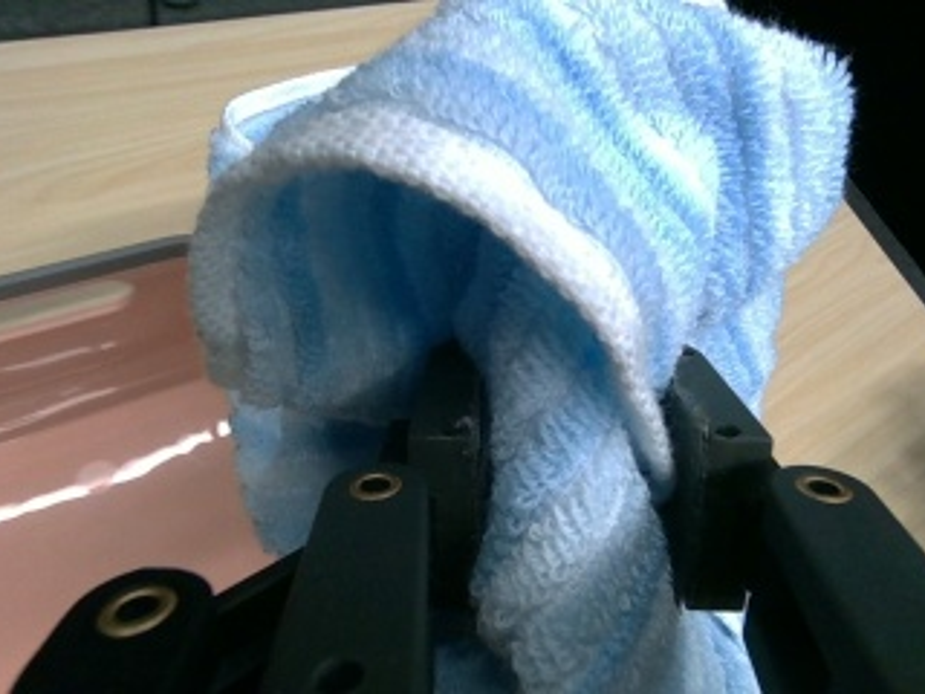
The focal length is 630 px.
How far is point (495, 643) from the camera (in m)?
0.075
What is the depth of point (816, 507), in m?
0.068
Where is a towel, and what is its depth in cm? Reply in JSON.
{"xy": [544, 195], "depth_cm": 7.4}
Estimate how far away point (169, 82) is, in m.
0.398
